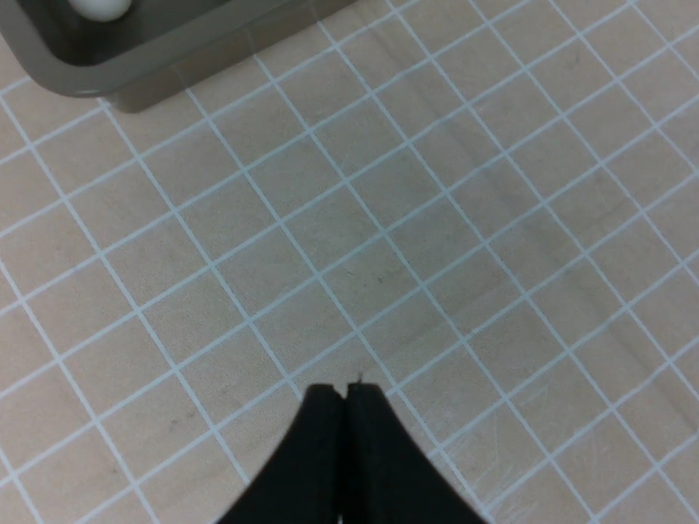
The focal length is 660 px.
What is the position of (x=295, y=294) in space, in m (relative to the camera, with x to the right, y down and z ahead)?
(-0.031, 0.019, 0.376)

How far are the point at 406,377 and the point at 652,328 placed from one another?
0.498 ft

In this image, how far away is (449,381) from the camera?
0.374 m

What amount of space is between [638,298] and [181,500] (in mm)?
287

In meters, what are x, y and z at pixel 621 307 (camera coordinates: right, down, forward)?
(0.162, 0.027, 0.398)

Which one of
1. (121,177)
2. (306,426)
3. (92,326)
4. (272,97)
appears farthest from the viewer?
(272,97)

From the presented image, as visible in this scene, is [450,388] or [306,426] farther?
[450,388]

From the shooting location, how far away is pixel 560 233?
1.333 feet

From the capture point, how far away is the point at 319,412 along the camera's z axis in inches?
4.00

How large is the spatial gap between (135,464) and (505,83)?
320 mm

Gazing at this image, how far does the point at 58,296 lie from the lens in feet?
1.179

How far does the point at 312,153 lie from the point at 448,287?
115 millimetres

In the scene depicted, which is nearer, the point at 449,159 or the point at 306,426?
the point at 306,426

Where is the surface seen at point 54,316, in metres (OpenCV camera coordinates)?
(-0.162, 0.030, 0.356)

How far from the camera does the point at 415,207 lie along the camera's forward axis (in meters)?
0.400

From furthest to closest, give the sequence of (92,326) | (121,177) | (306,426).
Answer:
1. (121,177)
2. (92,326)
3. (306,426)

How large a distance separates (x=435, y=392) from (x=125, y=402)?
6.69 inches

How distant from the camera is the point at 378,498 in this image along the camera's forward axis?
7.9 centimetres

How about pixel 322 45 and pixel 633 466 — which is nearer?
pixel 633 466

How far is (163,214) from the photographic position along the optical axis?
379 millimetres

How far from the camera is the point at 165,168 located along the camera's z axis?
38.7cm

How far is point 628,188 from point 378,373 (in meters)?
0.198

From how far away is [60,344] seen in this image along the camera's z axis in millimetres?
353
